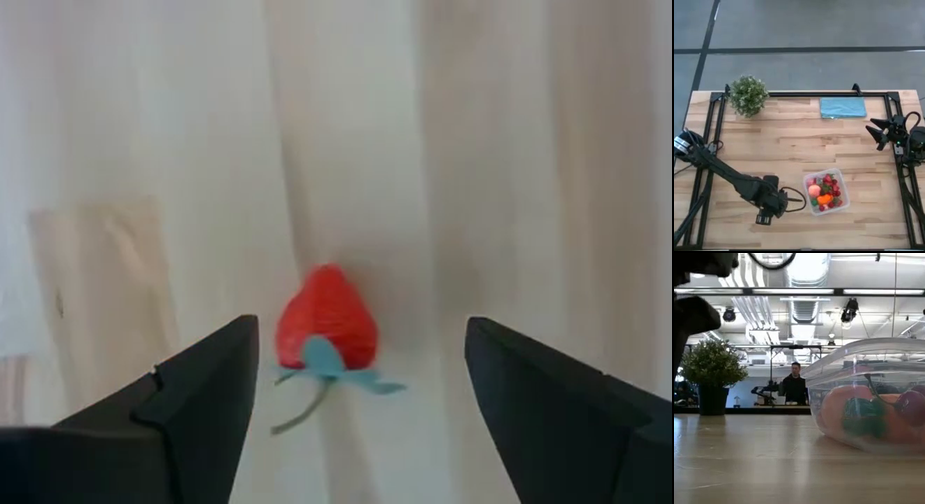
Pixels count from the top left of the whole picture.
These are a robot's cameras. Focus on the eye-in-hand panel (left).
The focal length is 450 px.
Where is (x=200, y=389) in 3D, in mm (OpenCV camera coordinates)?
(-21, 21, 68)

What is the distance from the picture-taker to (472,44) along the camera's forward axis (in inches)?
5.92

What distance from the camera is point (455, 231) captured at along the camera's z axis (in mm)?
159

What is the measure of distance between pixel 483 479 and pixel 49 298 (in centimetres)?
17.4

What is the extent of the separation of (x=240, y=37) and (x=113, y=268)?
8.9 cm

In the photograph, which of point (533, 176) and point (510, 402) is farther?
point (533, 176)

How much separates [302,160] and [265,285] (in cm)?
4.5

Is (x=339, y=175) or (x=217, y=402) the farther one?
(x=339, y=175)

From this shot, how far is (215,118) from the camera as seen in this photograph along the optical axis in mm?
150

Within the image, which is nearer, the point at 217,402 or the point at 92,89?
the point at 217,402

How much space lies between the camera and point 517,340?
91 mm

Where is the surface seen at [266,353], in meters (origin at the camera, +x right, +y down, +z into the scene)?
(-0.025, 0.037, 0.163)

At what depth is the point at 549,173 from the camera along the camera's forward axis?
15.8 centimetres

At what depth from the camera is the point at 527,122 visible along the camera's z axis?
0.15 meters

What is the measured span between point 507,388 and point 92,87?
0.495 feet

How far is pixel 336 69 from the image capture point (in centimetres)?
14.9

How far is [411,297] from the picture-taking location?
0.532ft

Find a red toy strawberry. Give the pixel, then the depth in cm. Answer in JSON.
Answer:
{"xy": [327, 315], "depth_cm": 13.8}
